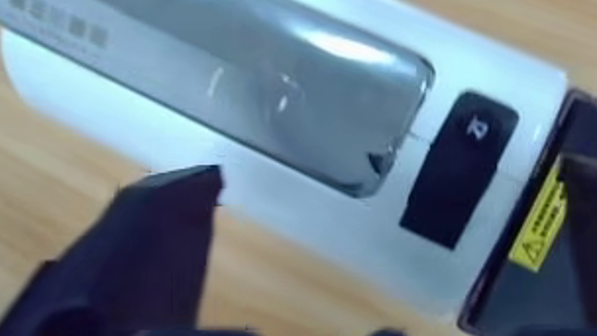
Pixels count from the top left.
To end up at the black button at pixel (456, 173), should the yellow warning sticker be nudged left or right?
Left
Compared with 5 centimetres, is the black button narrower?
Yep
